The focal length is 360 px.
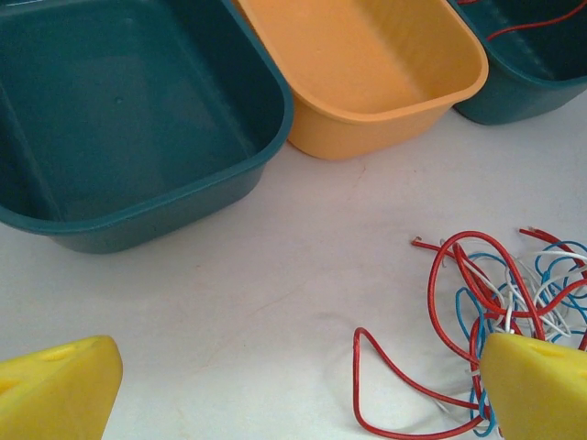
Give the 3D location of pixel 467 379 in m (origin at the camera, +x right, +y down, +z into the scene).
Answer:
(0.110, 0.101, 0.226)

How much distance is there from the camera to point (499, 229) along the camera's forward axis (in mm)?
281

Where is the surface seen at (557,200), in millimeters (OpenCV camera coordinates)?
(227, -17, 307)

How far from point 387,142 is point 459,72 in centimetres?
8.0

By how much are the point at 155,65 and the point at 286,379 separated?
24.5 centimetres

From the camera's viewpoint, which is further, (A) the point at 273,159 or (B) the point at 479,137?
(B) the point at 479,137

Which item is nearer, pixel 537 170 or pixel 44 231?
pixel 44 231

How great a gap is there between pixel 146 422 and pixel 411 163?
0.823 feet

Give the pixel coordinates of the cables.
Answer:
(500, 293)

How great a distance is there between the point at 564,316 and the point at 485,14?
13.06 inches

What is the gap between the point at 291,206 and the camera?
0.828 feet

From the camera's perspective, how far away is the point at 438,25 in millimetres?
288

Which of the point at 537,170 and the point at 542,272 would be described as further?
the point at 537,170

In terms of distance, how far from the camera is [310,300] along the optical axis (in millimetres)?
227

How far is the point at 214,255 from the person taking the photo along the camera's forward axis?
227 millimetres

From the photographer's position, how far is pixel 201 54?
0.28m

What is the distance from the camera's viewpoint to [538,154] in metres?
0.33

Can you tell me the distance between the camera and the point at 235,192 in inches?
8.43
